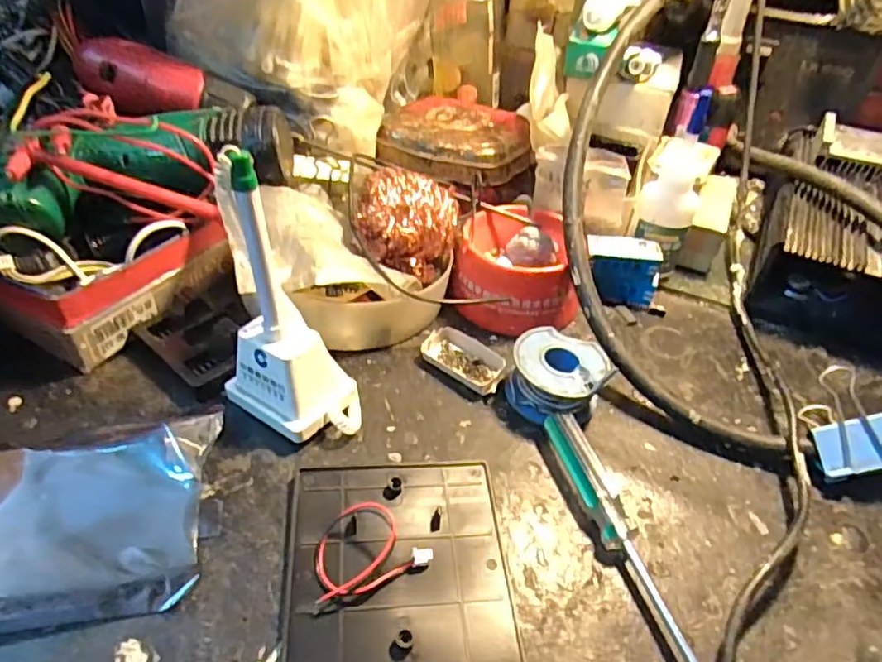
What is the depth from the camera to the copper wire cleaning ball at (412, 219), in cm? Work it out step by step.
Opposite edges: (422, 174), (422, 284)
Real size across the line of sight ≈ 6.9 cm
Apparent size = 284 - 174 = 110 px
Focal length ≈ 610 px
Distance from the camera = focal length × real size / apparent size = 610 × 6.9 / 110 = 38.3 cm
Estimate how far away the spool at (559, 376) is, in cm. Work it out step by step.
Opposite edges: (509, 375), (613, 375)
Real size across the line of sight ≈ 5.8 cm
Apparent size = 613 - 509 = 104 px
Distance from the camera = focal length × real size / apparent size = 610 × 5.8 / 104 = 34.0 cm
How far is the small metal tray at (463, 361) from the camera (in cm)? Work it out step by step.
Opposite edges: (427, 336), (500, 381)
Real size across the line of sight ≈ 5.1 cm
Apparent size = √((500 - 427)² + (381 - 336)²) = 86 px
Distance from the camera = focal length × real size / apparent size = 610 × 5.1 / 86 = 36.2 cm
